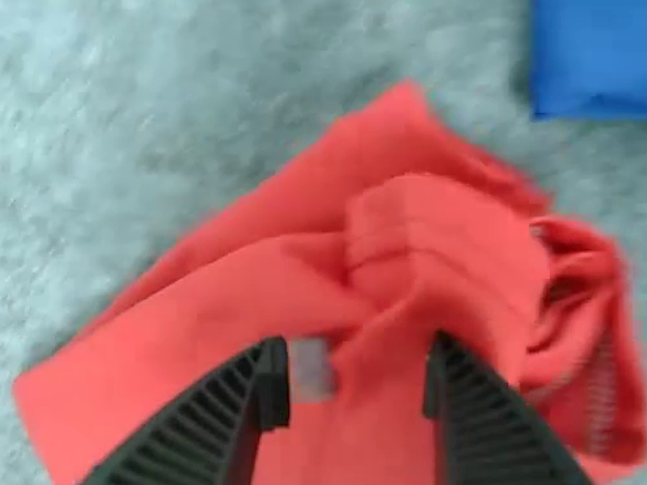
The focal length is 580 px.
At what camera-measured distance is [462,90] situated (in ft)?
0.61

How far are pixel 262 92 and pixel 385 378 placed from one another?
10.0 cm

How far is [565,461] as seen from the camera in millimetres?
87

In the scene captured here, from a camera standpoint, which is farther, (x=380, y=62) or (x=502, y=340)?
(x=380, y=62)

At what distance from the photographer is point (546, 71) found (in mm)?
161

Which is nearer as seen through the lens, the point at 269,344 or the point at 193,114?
the point at 269,344

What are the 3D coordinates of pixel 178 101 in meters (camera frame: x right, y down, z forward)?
(-0.048, -0.046, 0.194)

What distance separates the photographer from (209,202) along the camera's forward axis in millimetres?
192

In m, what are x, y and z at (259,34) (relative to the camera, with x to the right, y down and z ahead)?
(-0.021, -0.067, 0.192)

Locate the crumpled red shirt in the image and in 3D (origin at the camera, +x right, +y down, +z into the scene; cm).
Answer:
(425, 245), at (2.4, 0.1, 13.5)

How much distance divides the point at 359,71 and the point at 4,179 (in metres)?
0.12

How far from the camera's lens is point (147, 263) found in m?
0.19

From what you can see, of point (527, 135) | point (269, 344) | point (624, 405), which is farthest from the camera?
point (527, 135)

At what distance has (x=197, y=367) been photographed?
6.43 inches

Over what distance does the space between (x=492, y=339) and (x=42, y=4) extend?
181 millimetres

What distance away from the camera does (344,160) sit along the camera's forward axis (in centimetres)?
17.5

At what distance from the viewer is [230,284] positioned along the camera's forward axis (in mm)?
159

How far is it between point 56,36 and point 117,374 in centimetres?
11.5
